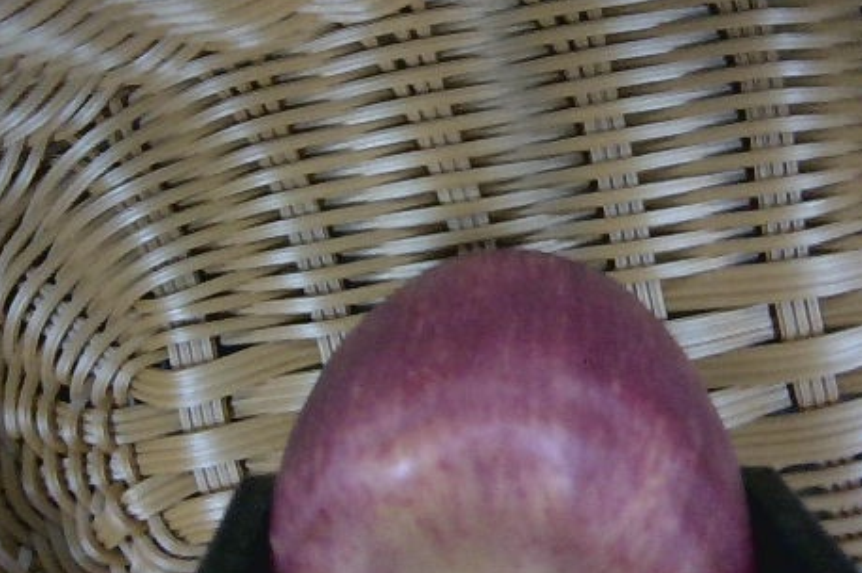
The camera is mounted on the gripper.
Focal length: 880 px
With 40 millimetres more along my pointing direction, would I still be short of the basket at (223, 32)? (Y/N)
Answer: N.
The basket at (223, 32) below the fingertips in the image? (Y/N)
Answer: N.
